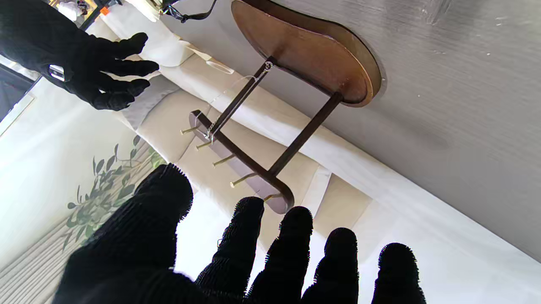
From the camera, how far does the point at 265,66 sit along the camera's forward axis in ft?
1.211

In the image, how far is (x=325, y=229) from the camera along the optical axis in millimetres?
453

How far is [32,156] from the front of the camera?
2.481 feet

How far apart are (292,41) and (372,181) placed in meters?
0.320

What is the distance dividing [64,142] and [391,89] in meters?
0.964

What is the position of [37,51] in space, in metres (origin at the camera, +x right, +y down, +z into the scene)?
(-0.252, -0.122, 0.251)

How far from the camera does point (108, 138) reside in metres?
0.772

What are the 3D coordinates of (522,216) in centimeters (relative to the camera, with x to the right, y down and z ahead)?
(30.9, 6.7, 27.1)

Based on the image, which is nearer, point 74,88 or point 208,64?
point 74,88

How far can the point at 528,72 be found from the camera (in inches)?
5.47

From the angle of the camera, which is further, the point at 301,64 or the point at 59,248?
the point at 59,248

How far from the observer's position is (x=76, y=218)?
708 millimetres

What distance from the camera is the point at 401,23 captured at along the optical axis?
0.572 ft

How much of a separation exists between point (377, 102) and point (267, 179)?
0.560ft

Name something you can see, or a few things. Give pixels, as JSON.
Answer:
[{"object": "stand", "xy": [295, 84]}]

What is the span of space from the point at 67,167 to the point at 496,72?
3.303 ft

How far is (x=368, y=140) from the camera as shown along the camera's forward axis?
425mm

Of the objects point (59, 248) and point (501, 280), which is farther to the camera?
point (59, 248)
